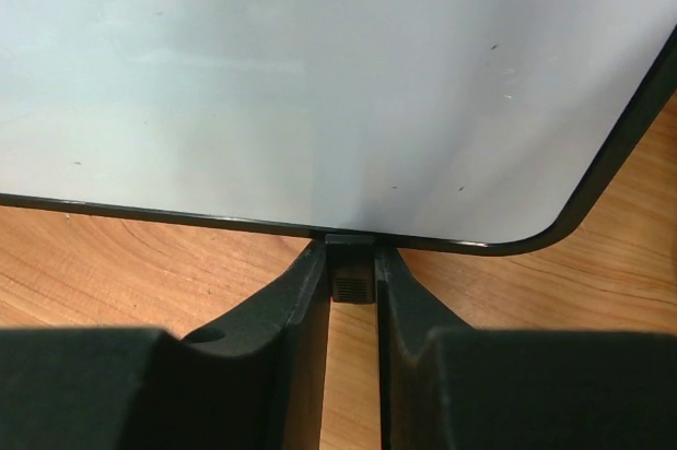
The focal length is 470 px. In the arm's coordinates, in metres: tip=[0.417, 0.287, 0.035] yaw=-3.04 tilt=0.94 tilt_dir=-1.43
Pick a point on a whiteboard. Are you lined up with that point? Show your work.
Whiteboard: at (330, 78)
Where the gripper would land if lowered straight down: (354, 248)
Error right in the image ~ 0.001 m
Error up in the image ~ 0.037 m
Image right, in the arm's axes = (cos(yaw), sin(yaw)) = (cos(-3.04), sin(-3.04)) = (-0.995, -0.101)
Image up, in the arm's axes = (-sin(yaw), cos(yaw)) = (0.101, -0.995)
Move = error right * image right + error up * image up = 0.001 * (-0.995, -0.101) + 0.037 * (0.101, -0.995) = (0.003, -0.037) m
Goal = tip + move = (0.417, 0.287) + (0.003, -0.037) = (0.420, 0.250) m
Distance to move = sqrt(0.003**2 + (-0.037)**2) = 0.037 m
Lined up (within 0.02 m)? 0.037 >= 0.02, so no
